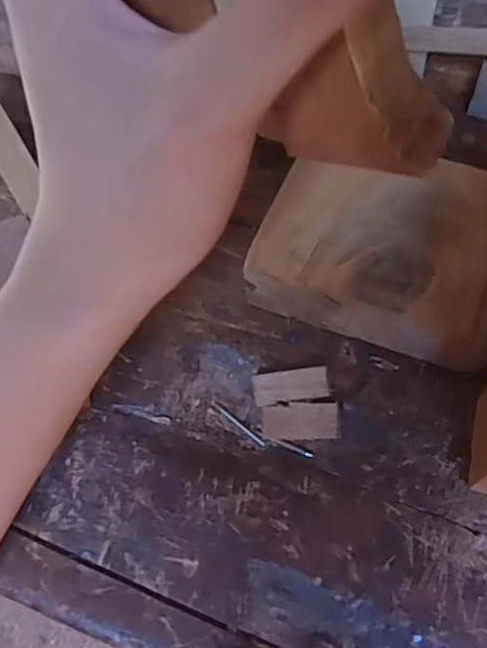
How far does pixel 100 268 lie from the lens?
0.151m

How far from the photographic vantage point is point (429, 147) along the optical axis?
0.504 feet

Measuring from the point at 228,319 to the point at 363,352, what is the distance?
64 mm

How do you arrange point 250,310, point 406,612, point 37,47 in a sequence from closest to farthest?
point 37,47, point 406,612, point 250,310

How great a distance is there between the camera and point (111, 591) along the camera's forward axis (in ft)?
0.733

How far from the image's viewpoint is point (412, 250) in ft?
0.763

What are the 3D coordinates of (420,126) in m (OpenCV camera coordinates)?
(0.049, -0.055, 0.155)

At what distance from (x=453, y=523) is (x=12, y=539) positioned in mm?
178

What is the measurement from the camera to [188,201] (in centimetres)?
14.2

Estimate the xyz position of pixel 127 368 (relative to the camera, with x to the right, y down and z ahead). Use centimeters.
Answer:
(-5.3, 2.0, 26.0)

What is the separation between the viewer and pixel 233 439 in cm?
25.6

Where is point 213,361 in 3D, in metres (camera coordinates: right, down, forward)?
(-0.014, 0.017, 0.265)

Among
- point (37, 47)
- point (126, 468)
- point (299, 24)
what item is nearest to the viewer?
point (299, 24)

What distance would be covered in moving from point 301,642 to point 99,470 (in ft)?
0.343

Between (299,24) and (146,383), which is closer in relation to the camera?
(299,24)

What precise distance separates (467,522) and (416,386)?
0.057 meters

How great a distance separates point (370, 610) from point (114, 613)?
98 millimetres

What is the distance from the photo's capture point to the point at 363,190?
0.247 metres

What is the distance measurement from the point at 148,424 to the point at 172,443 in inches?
0.56

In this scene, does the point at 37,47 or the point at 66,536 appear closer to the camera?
the point at 37,47

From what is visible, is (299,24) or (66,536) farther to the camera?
(66,536)

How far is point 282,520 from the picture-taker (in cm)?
23.1

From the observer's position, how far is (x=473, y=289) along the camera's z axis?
22.5 centimetres
